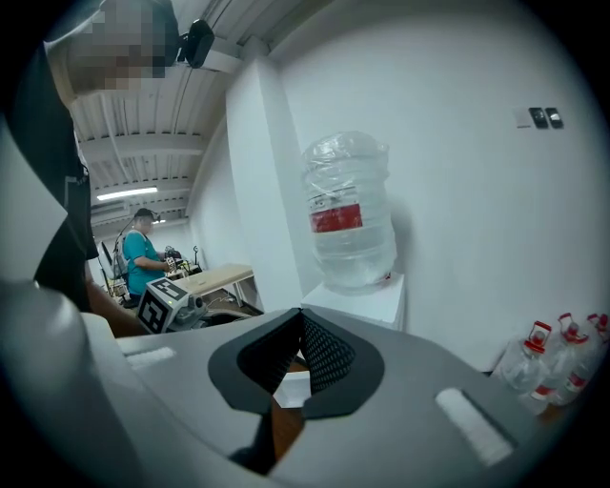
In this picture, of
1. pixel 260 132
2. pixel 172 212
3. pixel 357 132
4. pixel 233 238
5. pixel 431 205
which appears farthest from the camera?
pixel 172 212

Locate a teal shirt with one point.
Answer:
(144, 256)

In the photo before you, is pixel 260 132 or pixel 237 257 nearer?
pixel 260 132

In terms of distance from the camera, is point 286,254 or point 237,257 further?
point 237,257

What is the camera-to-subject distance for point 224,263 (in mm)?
2116

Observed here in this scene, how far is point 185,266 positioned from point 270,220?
2.482 m

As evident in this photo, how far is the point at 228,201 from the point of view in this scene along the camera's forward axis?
5.308 ft

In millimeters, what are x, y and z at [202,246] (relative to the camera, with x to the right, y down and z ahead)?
(-2305, 106, 2843)

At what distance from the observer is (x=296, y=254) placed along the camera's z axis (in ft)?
2.392

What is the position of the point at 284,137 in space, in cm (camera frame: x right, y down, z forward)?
(-12.3, -62.0, 74.7)

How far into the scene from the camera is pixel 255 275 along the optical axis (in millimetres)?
1065

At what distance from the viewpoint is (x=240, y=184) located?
3.145 feet

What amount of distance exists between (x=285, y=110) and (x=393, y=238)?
40.77 inches

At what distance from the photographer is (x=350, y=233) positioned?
36.5cm

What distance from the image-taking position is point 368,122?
0.582m

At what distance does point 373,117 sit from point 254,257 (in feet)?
3.746

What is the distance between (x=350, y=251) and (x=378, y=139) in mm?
620

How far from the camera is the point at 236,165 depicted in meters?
0.958
